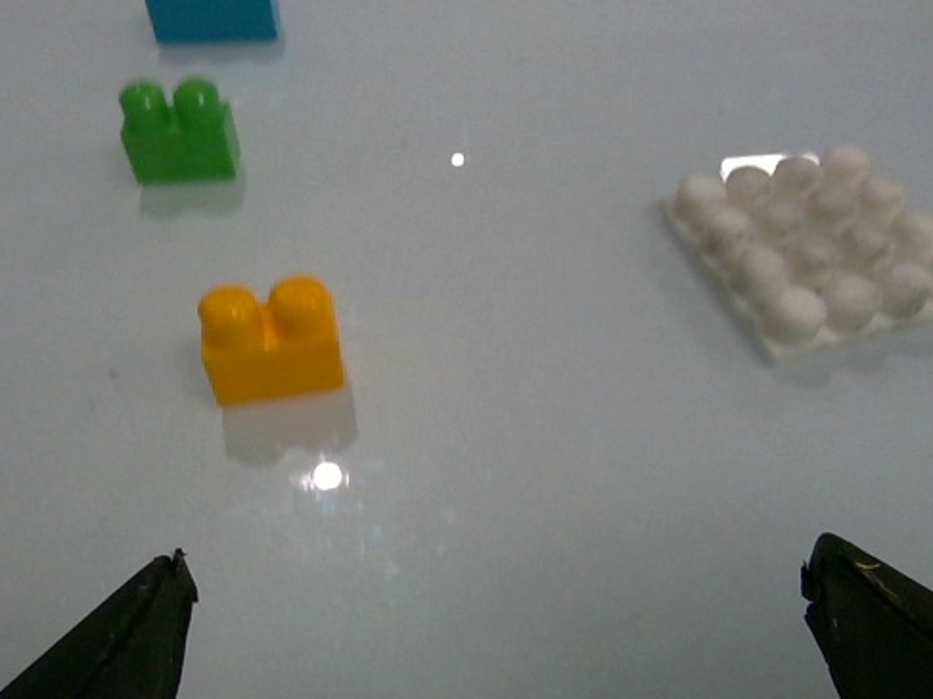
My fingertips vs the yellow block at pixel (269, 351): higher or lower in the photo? lower
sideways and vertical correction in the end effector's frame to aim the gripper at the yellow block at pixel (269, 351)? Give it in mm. 72 to the left, 94 down
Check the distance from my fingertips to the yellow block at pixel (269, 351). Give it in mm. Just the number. 262
